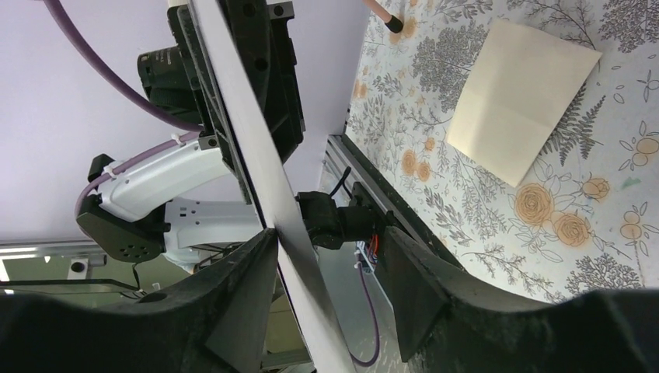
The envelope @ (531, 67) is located 27 cm from the end effector's fingertips.
